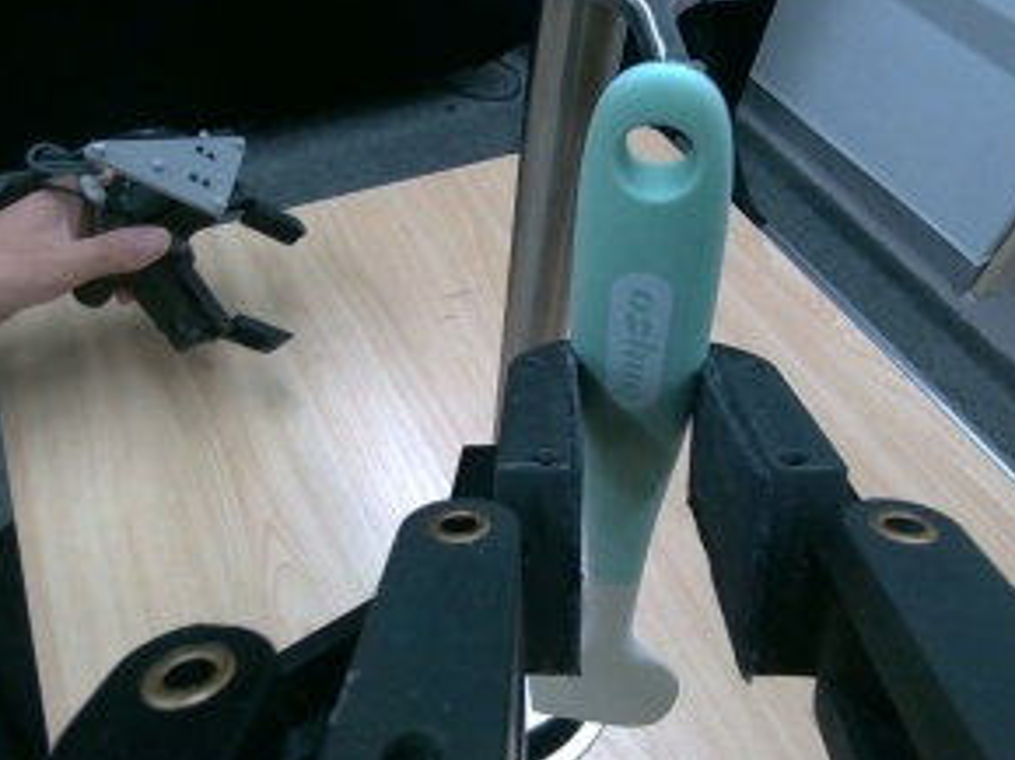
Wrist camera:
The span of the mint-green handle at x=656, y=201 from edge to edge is 1.8cm.
